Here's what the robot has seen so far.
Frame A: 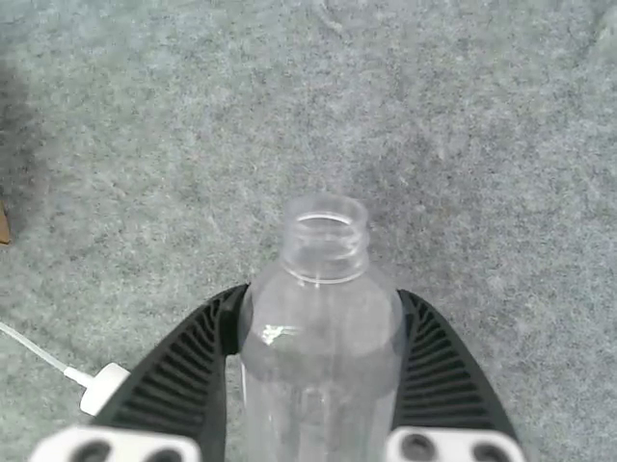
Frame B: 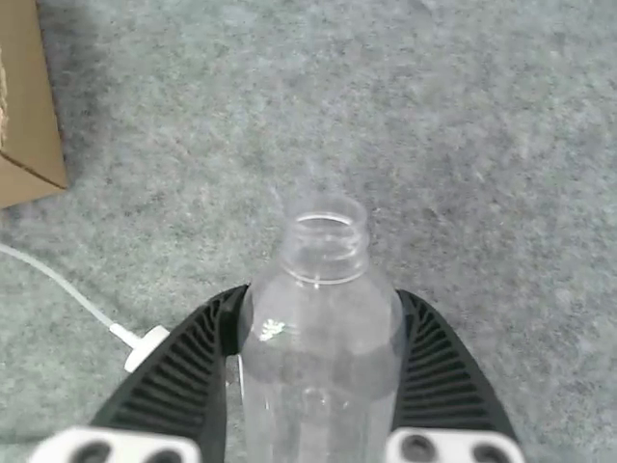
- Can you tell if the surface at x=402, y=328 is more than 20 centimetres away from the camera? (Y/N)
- N
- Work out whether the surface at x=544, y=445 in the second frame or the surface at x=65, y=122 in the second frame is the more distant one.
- the surface at x=65, y=122 in the second frame
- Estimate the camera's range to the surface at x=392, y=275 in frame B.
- 21.3 centimetres
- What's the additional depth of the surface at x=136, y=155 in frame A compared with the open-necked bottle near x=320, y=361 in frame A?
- 12.6 centimetres
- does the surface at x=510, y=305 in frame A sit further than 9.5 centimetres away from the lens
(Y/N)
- Y
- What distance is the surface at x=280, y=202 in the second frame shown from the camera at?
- 22.0 centimetres
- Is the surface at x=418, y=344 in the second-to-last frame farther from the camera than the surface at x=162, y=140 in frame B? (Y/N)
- N
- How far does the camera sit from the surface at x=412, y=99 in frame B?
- 23.1 centimetres
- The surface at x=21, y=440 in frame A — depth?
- 20.6 centimetres
